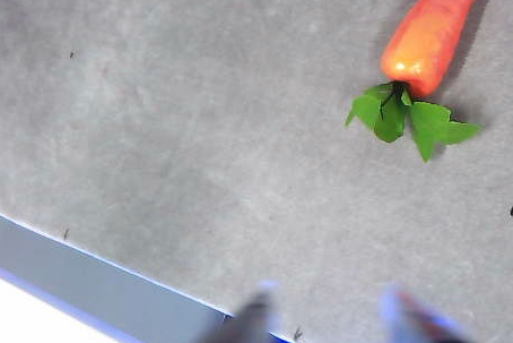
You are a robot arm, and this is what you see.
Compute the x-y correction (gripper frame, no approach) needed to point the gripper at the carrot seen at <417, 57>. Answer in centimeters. 5.3cm to the right, then 4.2cm up.
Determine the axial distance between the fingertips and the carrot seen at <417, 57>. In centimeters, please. 20.6cm.
